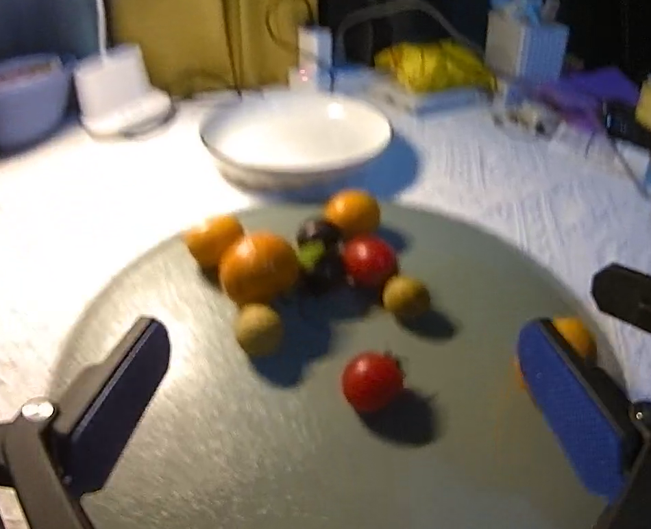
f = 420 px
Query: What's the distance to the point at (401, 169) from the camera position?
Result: Somewhere near 37.0cm.
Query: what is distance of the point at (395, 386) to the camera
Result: Somewhere near 18.1cm.
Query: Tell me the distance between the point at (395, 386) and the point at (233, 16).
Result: Straight line: 48.1cm.
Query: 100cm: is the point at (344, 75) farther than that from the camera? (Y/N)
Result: N
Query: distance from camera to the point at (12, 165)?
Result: 34.9cm from the camera.
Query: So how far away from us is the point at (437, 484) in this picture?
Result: Around 16.2cm.
